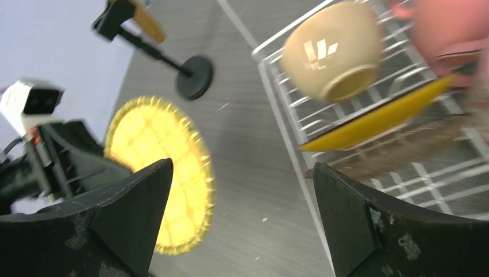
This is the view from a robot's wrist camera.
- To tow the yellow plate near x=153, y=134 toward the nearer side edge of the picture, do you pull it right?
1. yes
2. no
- 2.
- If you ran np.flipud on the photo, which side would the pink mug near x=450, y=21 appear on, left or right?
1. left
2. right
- 2.
